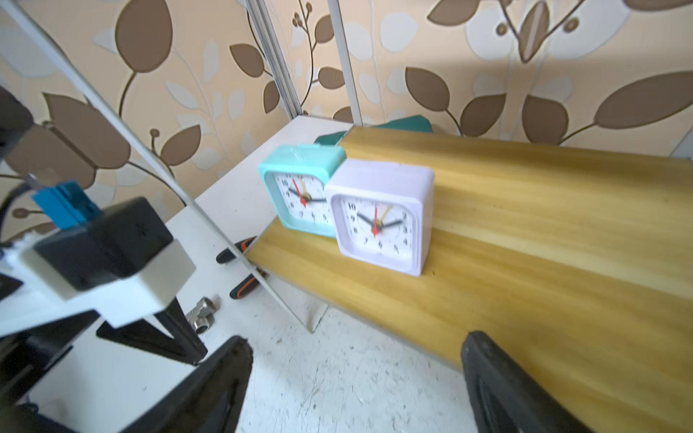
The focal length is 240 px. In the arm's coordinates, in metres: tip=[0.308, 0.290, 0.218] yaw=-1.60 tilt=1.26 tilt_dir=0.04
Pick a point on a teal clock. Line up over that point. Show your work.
Teal clock: pixel (297, 170)
Spot straight below the gripper: (397, 426)
Gap right in the picture: about -0.036 m
Gap up in the picture: about 0.104 m
Picture right, in the arm's axes = (cos(yaw), sin(yaw)) = (cos(-1.60), sin(-1.60)) = (-0.029, -1.000)
Picture up, in the arm's axes = (-sin(yaw), cos(yaw)) = (1.000, -0.029)
Move = gap right * picture right + gap up * picture up = -0.036 * (-0.029, -1.000) + 0.104 * (1.000, -0.029) = (0.105, 0.033) m
Target = tip + move = (0.308, 0.290) + (0.105, 0.033) = (0.413, 0.323) m
Distance to move = sqrt(0.105^2 + 0.033^2) = 0.110 m
Already lined up (within 0.02 m)? 0.110 >= 0.02, so no
